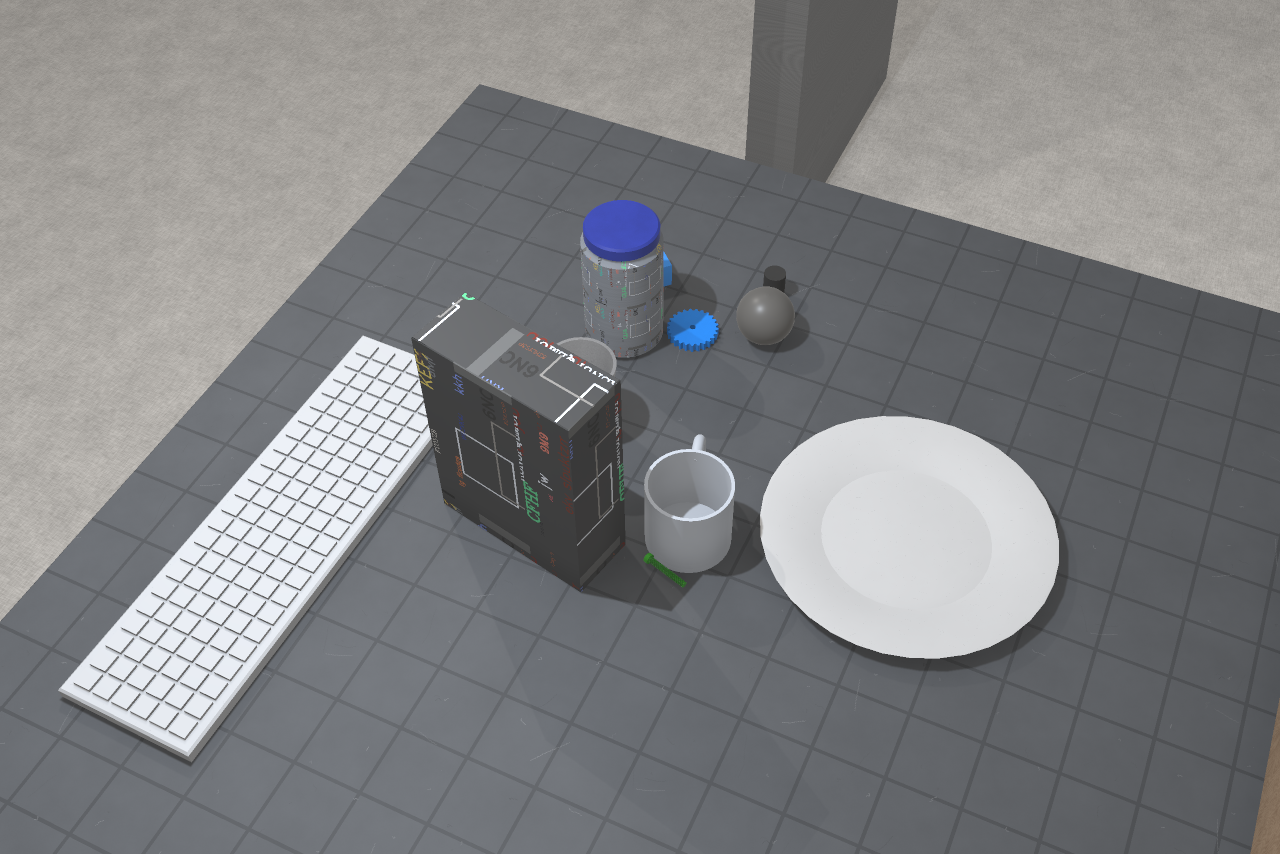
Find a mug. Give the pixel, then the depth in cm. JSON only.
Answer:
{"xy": [689, 496], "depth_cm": 120.2}

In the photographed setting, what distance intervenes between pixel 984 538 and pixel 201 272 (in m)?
1.692

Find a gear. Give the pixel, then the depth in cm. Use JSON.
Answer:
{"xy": [692, 330], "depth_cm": 133.7}

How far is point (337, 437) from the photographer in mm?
1246

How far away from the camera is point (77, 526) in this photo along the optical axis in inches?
81.56

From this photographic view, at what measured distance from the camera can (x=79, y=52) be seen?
286.0 cm

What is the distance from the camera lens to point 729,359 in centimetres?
132.4

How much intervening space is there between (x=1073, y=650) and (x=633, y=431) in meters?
0.431

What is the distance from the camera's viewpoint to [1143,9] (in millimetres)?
2924

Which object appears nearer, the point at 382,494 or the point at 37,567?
the point at 382,494

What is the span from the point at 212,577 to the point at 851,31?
1.631 meters

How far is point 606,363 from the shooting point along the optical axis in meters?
1.227

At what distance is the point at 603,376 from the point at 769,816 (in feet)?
1.160

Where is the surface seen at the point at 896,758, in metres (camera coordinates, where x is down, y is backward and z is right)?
(0.256, -1.053, 0.198)

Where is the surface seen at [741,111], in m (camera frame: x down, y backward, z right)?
(-0.628, -2.710, 0.202)

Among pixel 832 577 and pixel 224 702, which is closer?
pixel 224 702

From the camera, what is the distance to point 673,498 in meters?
1.200

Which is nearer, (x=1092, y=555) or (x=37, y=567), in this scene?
(x=1092, y=555)

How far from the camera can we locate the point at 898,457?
1.233 meters
